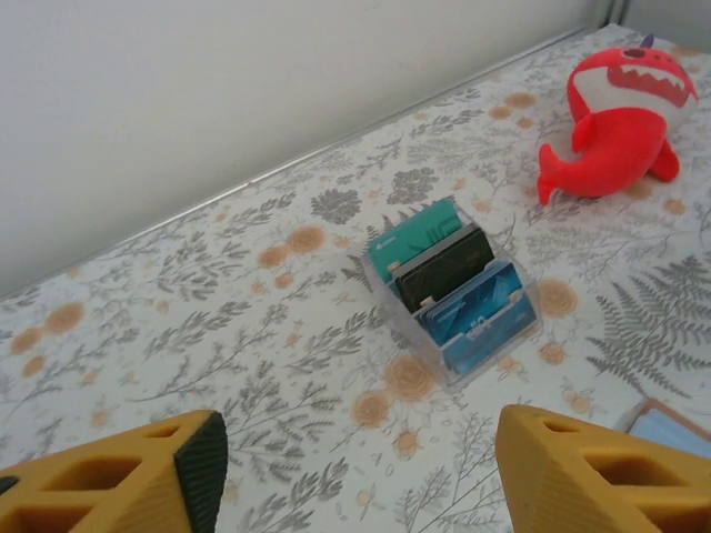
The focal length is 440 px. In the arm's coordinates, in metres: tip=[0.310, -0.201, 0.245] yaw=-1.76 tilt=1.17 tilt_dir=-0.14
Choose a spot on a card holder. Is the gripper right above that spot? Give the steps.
Card holder: at (460, 333)
Going straight down, the gripper lands: below the image
Offset right in the image ≈ 0.051 m
Offset up in the image ≈ 0.143 m
Image right, in the arm's axes = (cos(yaw), sin(yaw)) = (cos(-1.76), sin(-1.76)) = (-0.188, -0.982)
Image up, in the arm's axes = (-sin(yaw), cos(yaw)) = (0.982, -0.188)
Move = offset right × image right + offset up × image up = 0.051 × (-0.188, -0.982) + 0.143 × (0.982, -0.188) = (0.131, -0.077) m
Goal = tip + move = (0.310, -0.201) + (0.131, -0.077) = (0.441, -0.278) m
Distance to move = √(0.131² + (-0.077)²) = 0.152 m
Lined up (within 0.02 m)? 0.152 ≥ 0.02, so no
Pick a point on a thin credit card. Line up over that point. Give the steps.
Thin credit card: at (436, 222)
Going straight down, the gripper lands: below the image
Offset right in the image ≈ 0.045 m
Offset up in the image ≈ 0.242 m
Image right, in the arm's axes = (cos(yaw), sin(yaw)) = (cos(-1.76), sin(-1.76)) = (-0.188, -0.982)
Image up, in the arm's axes = (-sin(yaw), cos(yaw)) = (0.982, -0.188)
Move = offset right × image right + offset up × image up = 0.045 × (-0.188, -0.982) + 0.242 × (0.982, -0.188) = (0.229, -0.090) m
Goal = tip + move = (0.310, -0.201) + (0.229, -0.090) = (0.539, -0.291) m
Distance to move = √(0.229² + (-0.090)²) = 0.246 m
Lined up before the move (within 0.02 m)? 0.246 ≥ 0.02, so no
